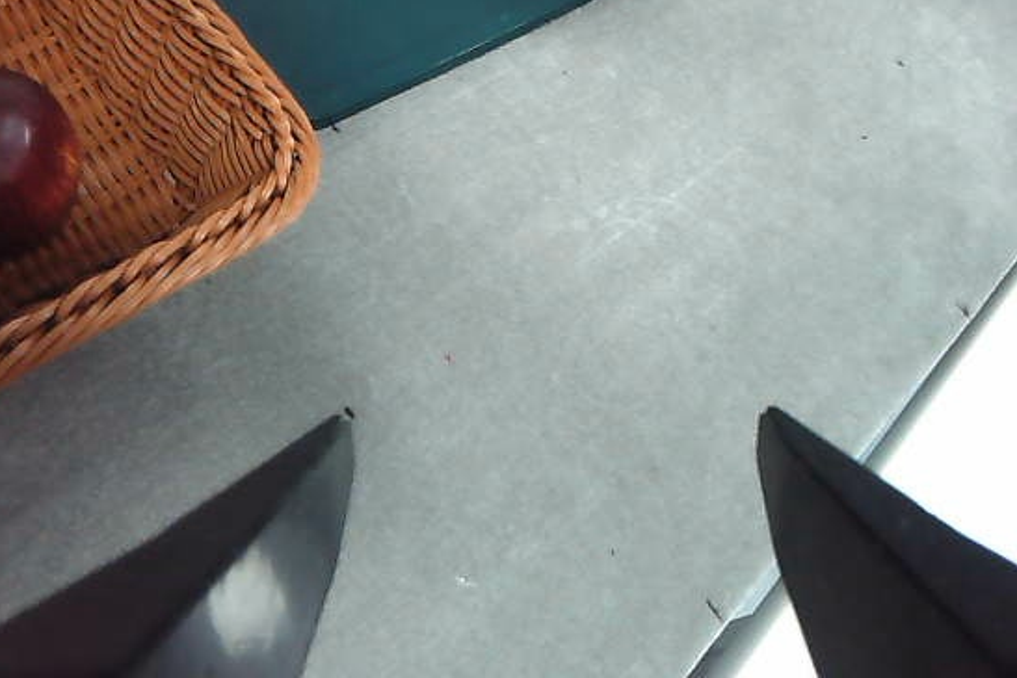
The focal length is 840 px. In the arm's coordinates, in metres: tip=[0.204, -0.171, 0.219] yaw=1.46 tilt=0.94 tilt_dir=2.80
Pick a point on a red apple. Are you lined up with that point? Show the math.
Red apple: pixel (13, 140)
Where the gripper would land if it went straight down: (384, 614)
Error right in the image ≈ -0.128 m
Error up in the image ≈ 0.113 m
Image right, in the arm's axes = (cos(yaw), sin(yaw)) = (cos(1.46), sin(1.46)) = (0.111, 0.994)
Image up, in the arm's axes = (-sin(yaw), cos(yaw)) = (-0.994, 0.111)
Move = error right * image right + error up * image up = -0.128 * (0.111, 0.994) + 0.113 * (-0.994, 0.111) = (-0.127, -0.115) m
Goal = tip + move = (0.204, -0.171) + (-0.127, -0.115) = (0.077, -0.286) m
Length of the move = sqrt((-0.127)^2 + (-0.115)^2) = 0.171 m
Lined up (within 0.02 m)? 0.171 >= 0.02, so no
